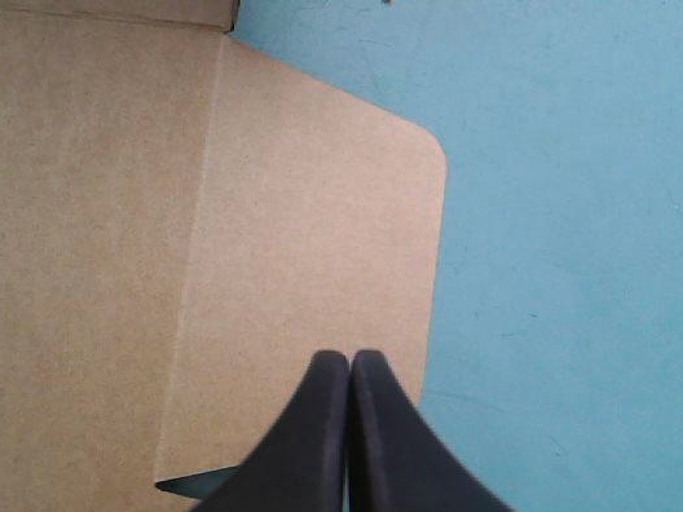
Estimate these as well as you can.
**Question:** Depth to the point at [648, 325], please. Answer in inches. Reply in plain English.
**Answer:** Close to 12.6 inches.

**Question:** Distance of the point at [339, 64] relative to the point at [355, 467], in inches? Reply in plain English.
**Answer:** 11.1 inches

**Question:** Is the point at [171, 316] in excess of 5 inches from the lens?
**Answer:** Yes

**Question:** How far does the camera sit from the point at [280, 501], in inches? Reply in plain English.
**Answer:** Maybe 2.9 inches.

**Question:** How far away does the point at [339, 64] sit from the point where this was shot, in inches? Reply in plain English.
**Answer:** About 13.7 inches.

**Question:** Which is nearer to the camera, would you say: the point at [472, 380] or the point at [355, 467]? Reply in plain English.
**Answer:** I'd say the point at [355, 467].

**Question:** Estimate how far from the lens the point at [678, 358] is. Answer in inches. Reply in plain English.
**Answer:** 12.5 inches, roughly.

